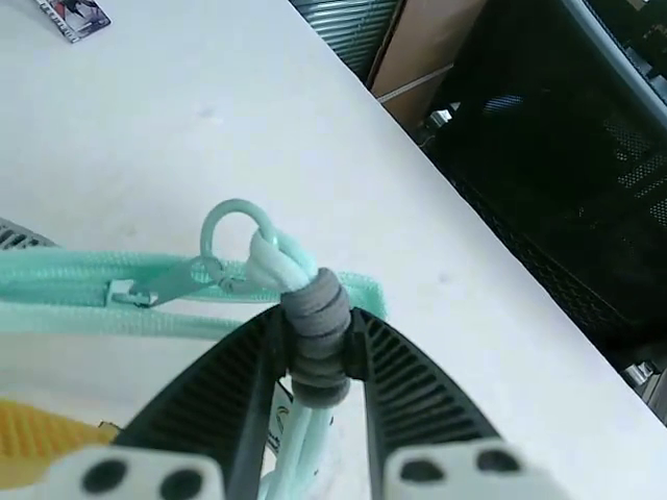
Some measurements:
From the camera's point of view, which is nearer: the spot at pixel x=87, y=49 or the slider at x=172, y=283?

the slider at x=172, y=283

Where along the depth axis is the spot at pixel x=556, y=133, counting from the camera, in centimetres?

55 cm

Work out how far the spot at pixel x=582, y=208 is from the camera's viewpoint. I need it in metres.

0.58 m

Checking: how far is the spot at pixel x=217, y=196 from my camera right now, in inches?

16 in

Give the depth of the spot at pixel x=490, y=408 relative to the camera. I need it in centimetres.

40 cm

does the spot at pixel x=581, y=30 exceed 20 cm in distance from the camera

yes

